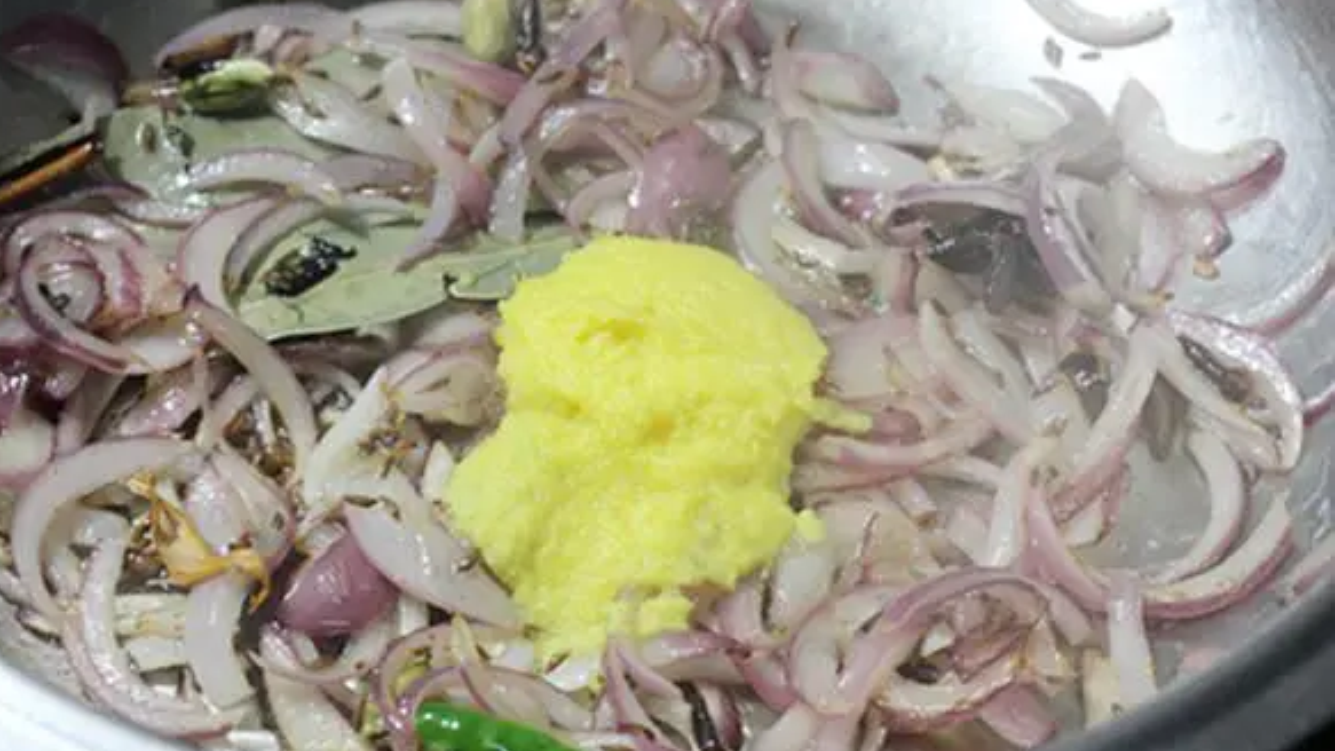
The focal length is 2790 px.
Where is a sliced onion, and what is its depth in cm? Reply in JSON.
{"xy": [1173, 594], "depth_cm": 50.7}
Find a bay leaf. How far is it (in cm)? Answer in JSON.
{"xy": [383, 278], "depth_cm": 55.0}
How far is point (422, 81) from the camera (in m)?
0.583
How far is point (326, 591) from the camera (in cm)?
50.0
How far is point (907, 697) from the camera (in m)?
0.489
